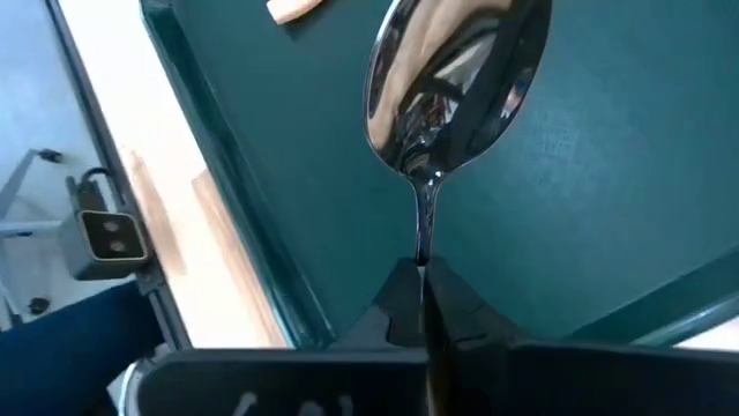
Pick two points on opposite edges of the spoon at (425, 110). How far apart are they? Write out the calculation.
Real size ≈ 4.1 cm
Edge pixels: (365, 88), (498, 138)
Size in the image = √((498 − 365)² + (138 − 88)²) = 142 px
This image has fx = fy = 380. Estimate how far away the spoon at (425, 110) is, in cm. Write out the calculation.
Depth = focal length × real size ÷ size in the image = 380 × 4.1 ÷ 142 = 11.0 cm
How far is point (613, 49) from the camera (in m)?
0.223
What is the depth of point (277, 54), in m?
0.296
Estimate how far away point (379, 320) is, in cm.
6.8
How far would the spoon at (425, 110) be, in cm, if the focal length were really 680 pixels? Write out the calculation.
Depth = focal length × real size ÷ size in the image = 680 × 4.1 ÷ 142 = 19.6 cm
